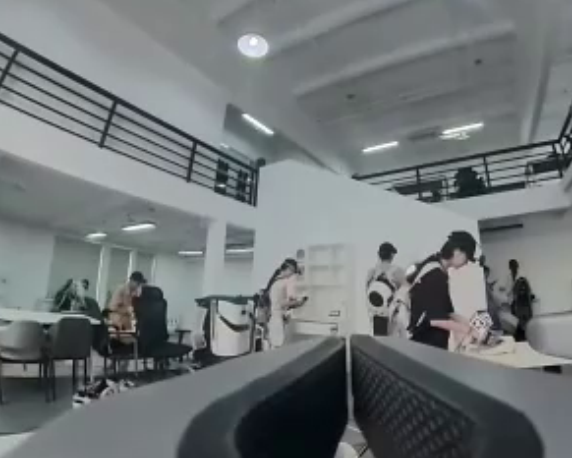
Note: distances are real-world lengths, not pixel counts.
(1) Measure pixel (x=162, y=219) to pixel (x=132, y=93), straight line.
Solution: The distance is about 7.5ft.
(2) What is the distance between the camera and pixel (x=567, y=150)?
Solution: Pixel (x=567, y=150) sits about 12.2ft away.
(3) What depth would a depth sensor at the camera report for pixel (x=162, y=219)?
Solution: Depth: 17.7ft.
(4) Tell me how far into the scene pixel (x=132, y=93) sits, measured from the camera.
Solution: It's roughly 13.0ft from the lens.
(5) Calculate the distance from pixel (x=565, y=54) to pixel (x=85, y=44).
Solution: Somewhere around 27.8ft.
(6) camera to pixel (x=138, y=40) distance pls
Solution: Looks like 12.8ft.
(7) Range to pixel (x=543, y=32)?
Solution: I'd say 9.8ft.
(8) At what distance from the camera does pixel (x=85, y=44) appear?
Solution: 10.8ft.
